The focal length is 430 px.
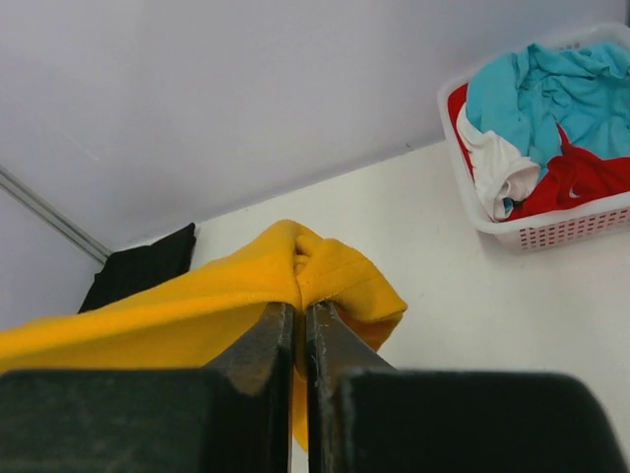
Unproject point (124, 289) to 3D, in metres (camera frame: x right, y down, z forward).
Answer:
(-0.413, 0.114, 0.907)

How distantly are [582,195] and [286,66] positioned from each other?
18.82 inches

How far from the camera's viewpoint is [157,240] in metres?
1.026

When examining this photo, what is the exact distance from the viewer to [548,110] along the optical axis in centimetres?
60.6

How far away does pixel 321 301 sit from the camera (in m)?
0.126

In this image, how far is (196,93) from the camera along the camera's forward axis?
2.482 feet

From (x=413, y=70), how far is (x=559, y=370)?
49.6cm

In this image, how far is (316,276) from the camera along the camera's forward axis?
138mm

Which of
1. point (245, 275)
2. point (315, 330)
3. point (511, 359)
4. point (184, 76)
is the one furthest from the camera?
point (184, 76)

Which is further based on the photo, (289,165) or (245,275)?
(289,165)

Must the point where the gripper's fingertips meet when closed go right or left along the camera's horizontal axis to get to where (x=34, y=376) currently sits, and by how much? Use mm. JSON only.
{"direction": "left", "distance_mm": 17}

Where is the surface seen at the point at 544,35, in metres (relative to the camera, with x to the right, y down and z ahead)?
(0.352, -0.307, 0.659)

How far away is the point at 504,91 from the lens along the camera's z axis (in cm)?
59.3

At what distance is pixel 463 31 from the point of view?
2.159ft

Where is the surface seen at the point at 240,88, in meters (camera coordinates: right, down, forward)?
(-0.131, -0.259, 0.744)

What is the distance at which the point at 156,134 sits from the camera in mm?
827

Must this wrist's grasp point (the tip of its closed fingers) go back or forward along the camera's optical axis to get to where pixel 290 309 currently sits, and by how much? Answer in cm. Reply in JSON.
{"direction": "back", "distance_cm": 3.3}

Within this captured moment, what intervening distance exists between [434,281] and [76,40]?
69.1 centimetres

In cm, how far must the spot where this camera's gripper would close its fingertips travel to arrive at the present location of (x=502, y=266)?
49.2

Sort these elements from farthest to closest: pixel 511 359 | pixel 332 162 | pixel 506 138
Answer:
pixel 332 162 > pixel 506 138 > pixel 511 359

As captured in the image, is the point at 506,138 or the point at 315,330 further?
the point at 506,138

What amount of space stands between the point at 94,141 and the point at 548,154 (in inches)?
31.77

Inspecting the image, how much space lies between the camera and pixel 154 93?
0.758 m

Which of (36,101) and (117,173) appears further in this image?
(117,173)

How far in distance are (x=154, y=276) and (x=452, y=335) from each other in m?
0.617

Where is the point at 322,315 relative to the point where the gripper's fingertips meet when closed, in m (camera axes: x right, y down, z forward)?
(0.007, 0.000, -0.040)

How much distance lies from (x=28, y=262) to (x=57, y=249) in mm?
84
